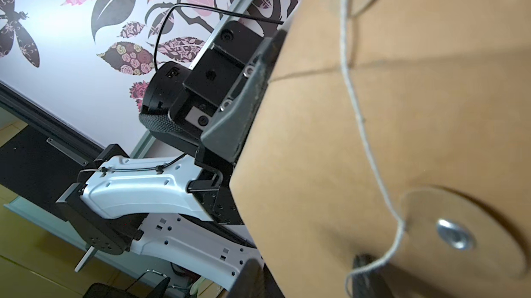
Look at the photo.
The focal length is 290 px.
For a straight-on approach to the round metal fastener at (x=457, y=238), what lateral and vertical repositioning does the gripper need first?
Right 33 mm and up 36 mm.
